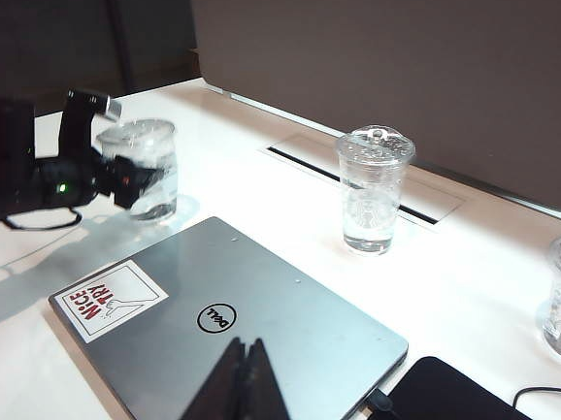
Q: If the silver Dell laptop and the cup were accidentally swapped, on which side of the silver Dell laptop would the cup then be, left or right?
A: Left.
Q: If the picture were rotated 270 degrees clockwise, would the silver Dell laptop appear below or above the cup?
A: Below.
